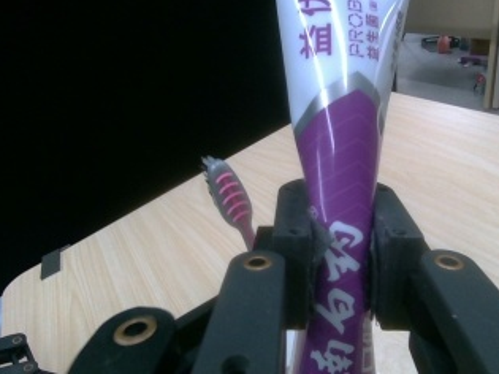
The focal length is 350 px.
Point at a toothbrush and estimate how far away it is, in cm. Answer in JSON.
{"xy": [230, 197], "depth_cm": 14.3}
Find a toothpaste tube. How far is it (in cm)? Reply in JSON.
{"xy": [335, 138], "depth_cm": 8.2}
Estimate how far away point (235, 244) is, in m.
0.367
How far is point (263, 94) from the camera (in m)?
0.567
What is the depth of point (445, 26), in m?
1.699
